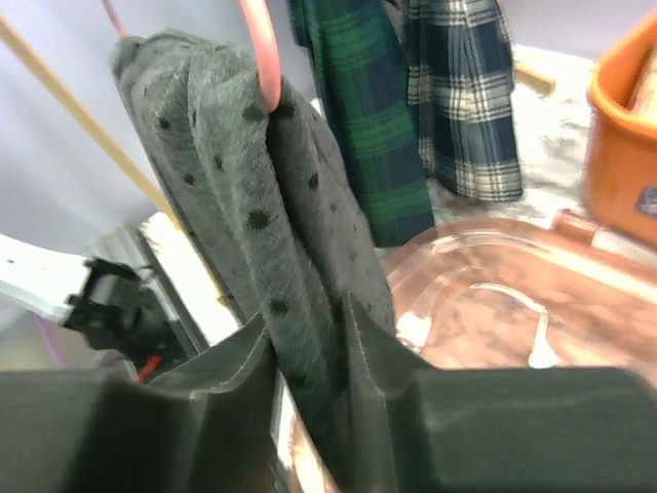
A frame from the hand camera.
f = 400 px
Is the distance from the camera to the dotted skirt seen at (221,154) smaller than the distance from the camera to the surface at (177,109)?
yes
What's the depth of the surface at (78,65) in this frame?
roughly 58.3 cm
I'd like the distance from the camera to the surface at (424,266).
roughly 40.8 cm
How far is the surface at (489,136) from where the picture was taken?
roughly 38.9 cm
How far into the scene is the surface at (83,314), counting from the camera?
roughly 43.5 cm
